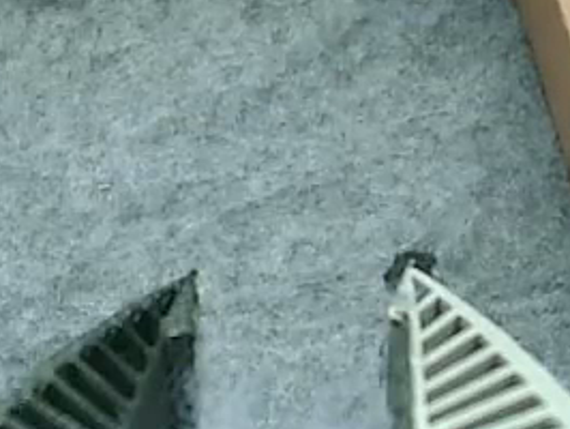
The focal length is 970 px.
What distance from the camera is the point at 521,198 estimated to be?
0.782 ft

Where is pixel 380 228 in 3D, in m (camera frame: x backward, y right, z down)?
(-0.240, 0.023, 0.003)

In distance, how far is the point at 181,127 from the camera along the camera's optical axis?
25.5 cm

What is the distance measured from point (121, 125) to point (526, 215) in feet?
0.350

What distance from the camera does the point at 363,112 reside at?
251mm

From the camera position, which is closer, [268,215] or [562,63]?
[562,63]

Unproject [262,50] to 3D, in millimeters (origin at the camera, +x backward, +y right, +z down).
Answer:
(-260, -6, -44)

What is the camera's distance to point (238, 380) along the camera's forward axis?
0.759 feet

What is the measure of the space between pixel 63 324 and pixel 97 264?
0.056 ft

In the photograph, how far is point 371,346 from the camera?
23.0 centimetres

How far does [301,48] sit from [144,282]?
0.075 metres

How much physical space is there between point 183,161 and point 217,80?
0.082 feet

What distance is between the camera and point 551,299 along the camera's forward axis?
0.230 m

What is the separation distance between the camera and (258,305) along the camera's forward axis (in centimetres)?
23.7

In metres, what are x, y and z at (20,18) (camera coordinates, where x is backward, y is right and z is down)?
(-0.273, -0.076, -0.057)

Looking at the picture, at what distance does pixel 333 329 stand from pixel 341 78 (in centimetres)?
6.7

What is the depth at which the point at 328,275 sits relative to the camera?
0.779ft

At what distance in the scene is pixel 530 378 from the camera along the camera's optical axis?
0.338 ft
